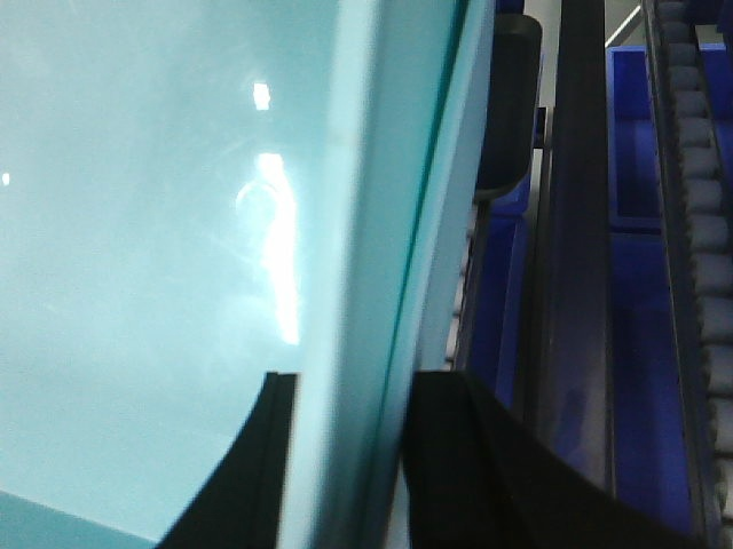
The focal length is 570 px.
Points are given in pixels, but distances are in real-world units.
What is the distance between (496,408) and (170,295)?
14.4 cm

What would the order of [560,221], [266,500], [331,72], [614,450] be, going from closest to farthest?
[266,500] → [331,72] → [614,450] → [560,221]

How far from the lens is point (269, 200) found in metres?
0.193

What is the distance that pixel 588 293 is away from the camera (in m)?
0.352

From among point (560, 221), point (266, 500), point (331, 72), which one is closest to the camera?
point (266, 500)

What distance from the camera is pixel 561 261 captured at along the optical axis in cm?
36.8

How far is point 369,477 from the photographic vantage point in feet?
0.306

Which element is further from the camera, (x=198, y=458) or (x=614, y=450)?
(x=614, y=450)

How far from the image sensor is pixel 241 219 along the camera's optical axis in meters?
0.195

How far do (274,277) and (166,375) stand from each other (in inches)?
2.17

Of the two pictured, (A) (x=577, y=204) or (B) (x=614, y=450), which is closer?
(B) (x=614, y=450)

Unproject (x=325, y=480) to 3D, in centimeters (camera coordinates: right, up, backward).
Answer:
(-0.5, -2.9, -7.4)

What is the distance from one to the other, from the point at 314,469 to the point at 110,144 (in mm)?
178

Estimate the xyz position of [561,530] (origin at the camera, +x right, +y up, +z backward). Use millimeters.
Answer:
(22, -31, -65)

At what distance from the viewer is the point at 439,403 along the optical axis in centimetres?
9.9

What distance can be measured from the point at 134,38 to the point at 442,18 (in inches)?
5.63

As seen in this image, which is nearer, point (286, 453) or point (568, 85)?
point (286, 453)

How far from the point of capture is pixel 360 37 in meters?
0.072

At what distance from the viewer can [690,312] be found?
367 millimetres

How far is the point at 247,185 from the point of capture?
0.194 m

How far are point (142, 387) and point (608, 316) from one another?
26.7 cm

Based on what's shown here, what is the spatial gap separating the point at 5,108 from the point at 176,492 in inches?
6.38

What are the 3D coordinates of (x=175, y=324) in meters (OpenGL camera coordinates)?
(-0.068, -0.024, -0.204)
